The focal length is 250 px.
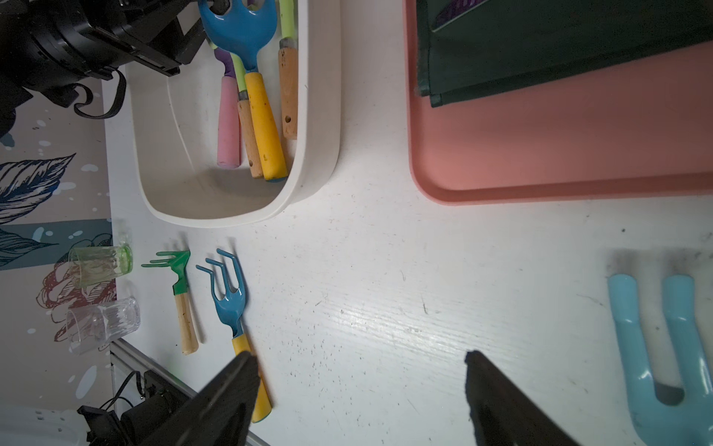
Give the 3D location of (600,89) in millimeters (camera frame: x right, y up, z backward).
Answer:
(150, 76, -154)

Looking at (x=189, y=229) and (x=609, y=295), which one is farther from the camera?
(x=189, y=229)

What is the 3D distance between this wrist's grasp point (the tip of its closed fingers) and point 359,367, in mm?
189

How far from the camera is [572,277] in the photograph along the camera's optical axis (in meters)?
0.17

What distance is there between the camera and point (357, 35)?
0.770ft

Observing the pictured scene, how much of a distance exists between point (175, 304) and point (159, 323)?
8.7 cm

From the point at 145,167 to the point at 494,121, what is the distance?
38.4 cm

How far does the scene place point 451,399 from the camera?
21.6 centimetres

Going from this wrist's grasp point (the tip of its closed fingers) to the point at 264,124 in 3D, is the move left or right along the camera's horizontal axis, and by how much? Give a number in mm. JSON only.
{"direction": "left", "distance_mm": 97}

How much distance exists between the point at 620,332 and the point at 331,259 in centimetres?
22.4

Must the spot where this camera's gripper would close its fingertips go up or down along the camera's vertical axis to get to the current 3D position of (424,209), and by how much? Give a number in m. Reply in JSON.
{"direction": "up", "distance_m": 0.059}

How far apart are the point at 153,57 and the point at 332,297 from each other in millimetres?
283

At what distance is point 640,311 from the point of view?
15.5cm

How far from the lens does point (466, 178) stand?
195 mm

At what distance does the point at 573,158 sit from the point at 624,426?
6.53 inches

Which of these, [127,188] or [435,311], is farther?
[127,188]

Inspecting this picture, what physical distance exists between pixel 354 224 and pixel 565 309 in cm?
17.4

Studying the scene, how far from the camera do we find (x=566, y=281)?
0.17m

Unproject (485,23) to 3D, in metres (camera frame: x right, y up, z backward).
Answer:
(0.090, 0.130, -0.176)

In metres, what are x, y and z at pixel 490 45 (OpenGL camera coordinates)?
(0.091, 0.111, -0.171)

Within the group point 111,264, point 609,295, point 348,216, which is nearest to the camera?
point 609,295

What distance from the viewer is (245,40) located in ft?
0.83

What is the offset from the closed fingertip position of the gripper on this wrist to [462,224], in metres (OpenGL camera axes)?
(0.084, 0.048, -0.106)

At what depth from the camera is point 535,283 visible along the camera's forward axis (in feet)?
0.59

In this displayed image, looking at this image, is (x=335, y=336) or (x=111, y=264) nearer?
(x=335, y=336)

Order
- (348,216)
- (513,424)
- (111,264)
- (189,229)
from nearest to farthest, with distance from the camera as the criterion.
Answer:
(513,424), (348,216), (189,229), (111,264)

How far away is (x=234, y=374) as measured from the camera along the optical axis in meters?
0.08
